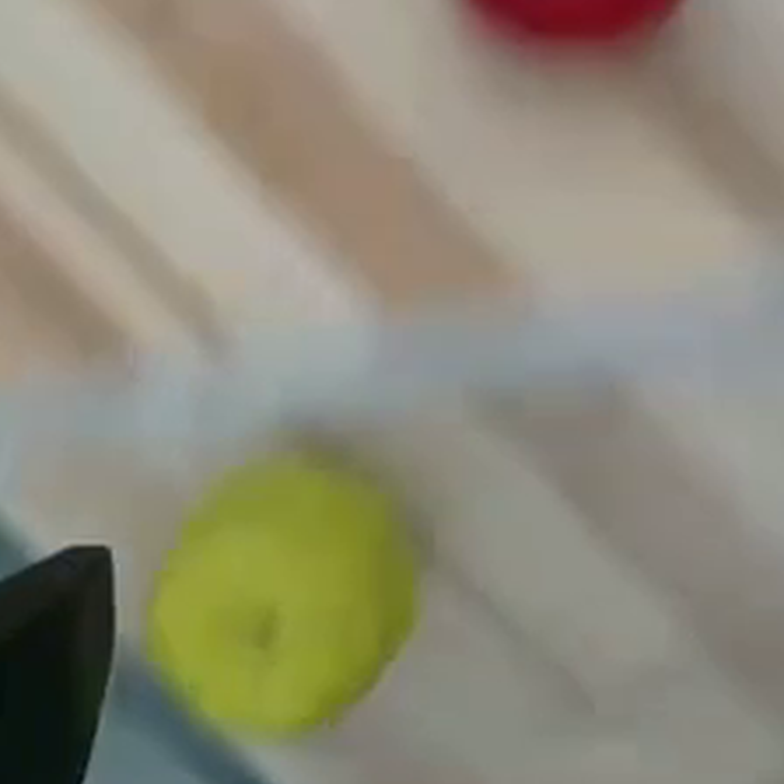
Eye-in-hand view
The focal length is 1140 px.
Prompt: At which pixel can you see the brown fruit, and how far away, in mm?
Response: not in the image

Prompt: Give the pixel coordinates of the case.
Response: not in this picture

